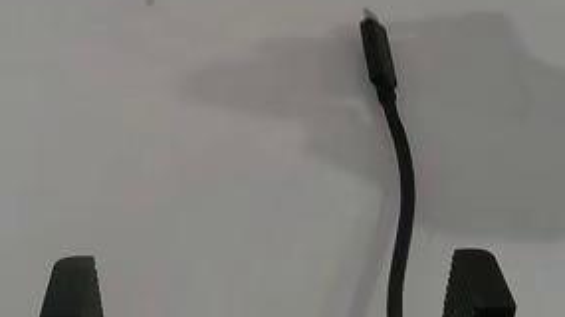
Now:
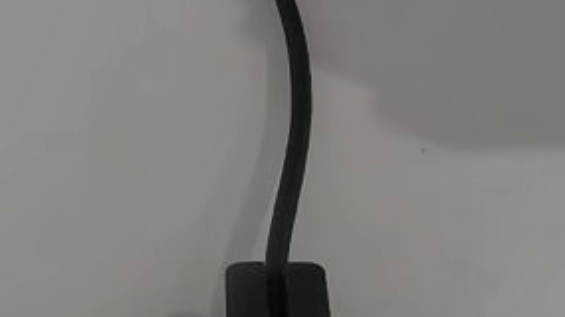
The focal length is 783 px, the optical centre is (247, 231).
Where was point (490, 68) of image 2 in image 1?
[480, 184]
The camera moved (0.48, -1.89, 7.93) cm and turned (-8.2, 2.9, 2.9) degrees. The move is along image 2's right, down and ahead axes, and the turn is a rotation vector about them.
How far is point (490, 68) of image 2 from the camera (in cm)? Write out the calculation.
Same point in image 1: (480, 184)
Lens distortion: small
Without the rotation = (480, 184) rotated by (8.2, -2.9, -2.9) degrees = (436, 60)
Shift in x = 436 - 490 = -54 px
Pixels from centre = 436 - 247 = 189 px
Depth = (focal length * move right - pixels from centre * move ahead) / shift = (783 * 0.48 - 189 * 7.93) / (-54) = (375.84 - 1498.77) / (-54) = -1122.93 / (-54) = 20.8 cm
